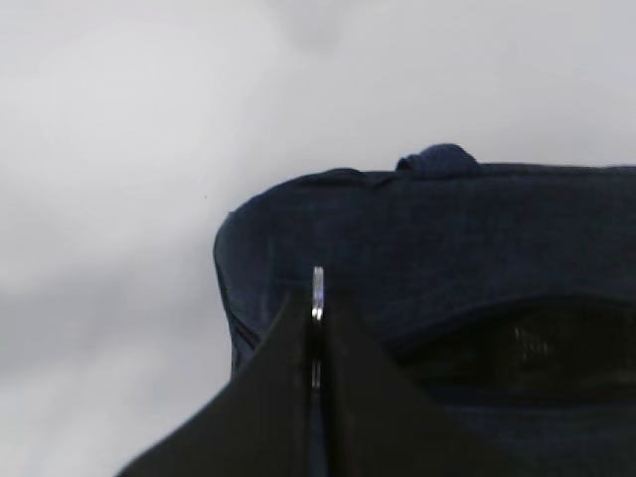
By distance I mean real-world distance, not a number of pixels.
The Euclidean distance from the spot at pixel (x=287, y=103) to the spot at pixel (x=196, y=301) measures 14.8 cm.
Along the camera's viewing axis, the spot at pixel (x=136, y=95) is 32.7 cm out.
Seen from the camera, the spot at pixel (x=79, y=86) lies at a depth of 32.2 cm.
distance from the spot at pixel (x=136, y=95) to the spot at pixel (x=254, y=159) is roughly 8.8 cm
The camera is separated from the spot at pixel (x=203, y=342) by 31.5 cm.
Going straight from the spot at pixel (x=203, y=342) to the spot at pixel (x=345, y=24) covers 24.4 cm.
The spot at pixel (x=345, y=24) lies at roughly 35.6 cm from the camera.
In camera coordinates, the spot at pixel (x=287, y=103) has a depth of 34.1 cm.
